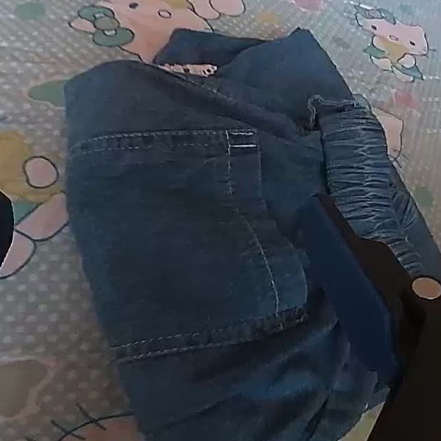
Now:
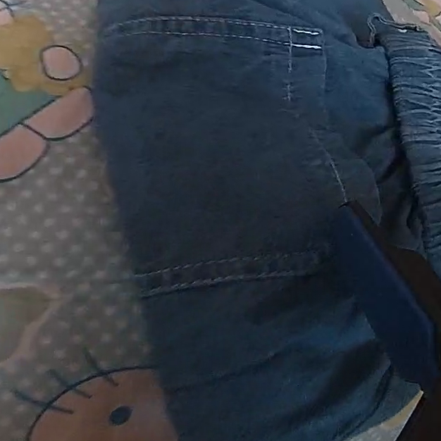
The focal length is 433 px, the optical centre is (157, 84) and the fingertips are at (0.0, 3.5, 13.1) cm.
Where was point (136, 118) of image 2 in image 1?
[100, 223]
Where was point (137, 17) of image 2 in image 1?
[96, 136]
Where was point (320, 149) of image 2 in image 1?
[252, 240]
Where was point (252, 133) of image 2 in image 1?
[191, 234]
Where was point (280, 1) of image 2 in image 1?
[221, 102]
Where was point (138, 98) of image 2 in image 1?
[102, 206]
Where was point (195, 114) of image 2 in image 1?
[146, 219]
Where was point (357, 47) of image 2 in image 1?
[292, 137]
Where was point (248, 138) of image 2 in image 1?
[188, 238]
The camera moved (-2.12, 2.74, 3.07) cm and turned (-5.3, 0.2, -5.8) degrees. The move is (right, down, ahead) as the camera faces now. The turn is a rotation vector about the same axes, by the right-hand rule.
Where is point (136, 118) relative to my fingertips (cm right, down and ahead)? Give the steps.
Match in image 1: (100, 223)
Lens distortion: too large to triangulate
Depth ≈ 14.3 cm
Right of the camera = (x − centre x) × depth / focal length = (136 − 157) × 14.3 / 433 = -0.7 cm
Down from the camera = (y − centre y) × depth / focal length = (118 − 84) × 14.3 / 433 = 1.1 cm
From the fingertips = (right, down, depth) − fingertips = (-0.7, 1.1, 14.3) − (0.0, 3.5, 13.1) = (-0.7, -2.4, 1.2) cm
Would closing now pinch that exact spot? no
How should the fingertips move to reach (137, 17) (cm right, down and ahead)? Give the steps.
Match in image 1: (96, 136)
Lens distortion: small
With the camera's turn undone = (96, 136) rotated by (5.3, -0.2, 5.8) degrees = (92, 89)
Disparity in y = 89 − 17 = 72 px
Pixels from centre = 89 − 84 = 5 px
Depth = (focal length × move down − pixels from centre × move ahead) / disparity = (433 × 2.74 − 5 × 3.07) / 72 = (1186.42 − 15.35) / 72 = 1171.07 / 72 = 16.3 cm
Right of the camera = (x − centre x) × depth / focal length = (137 − 157) × 16.3 / 433 = -0.8 cm
Down from the camera = (y − centre y) × depth / focal length = (17 − 84) × 16.3 / 433 = -2.5 cm
From the fingertips = (right, down, depth) − fingertips = (-0.8, -2.5, 16.3) − (0.0, 3.5, 13.1) = (-0.8, -6.0, 3.2) cm
Would closing now pinch that exact spot? no
